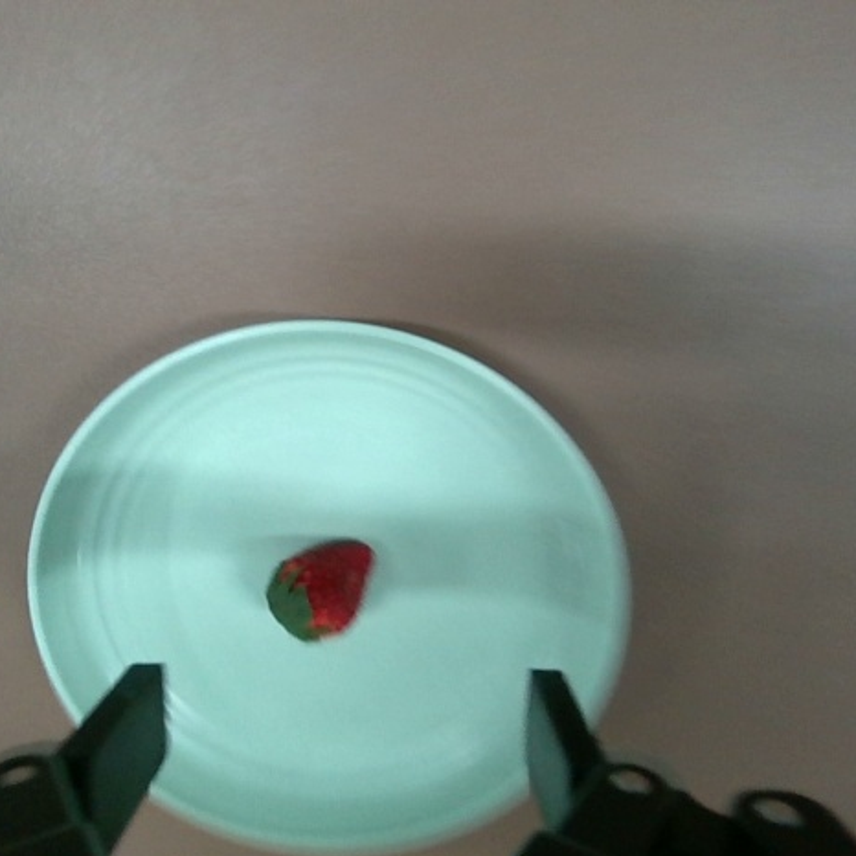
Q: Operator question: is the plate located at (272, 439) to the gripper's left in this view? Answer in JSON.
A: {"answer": true}
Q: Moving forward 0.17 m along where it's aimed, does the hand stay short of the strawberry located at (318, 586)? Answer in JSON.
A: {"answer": false}
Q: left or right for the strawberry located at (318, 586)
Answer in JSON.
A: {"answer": "left"}
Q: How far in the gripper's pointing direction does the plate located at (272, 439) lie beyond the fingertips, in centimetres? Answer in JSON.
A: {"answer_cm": 7.9}
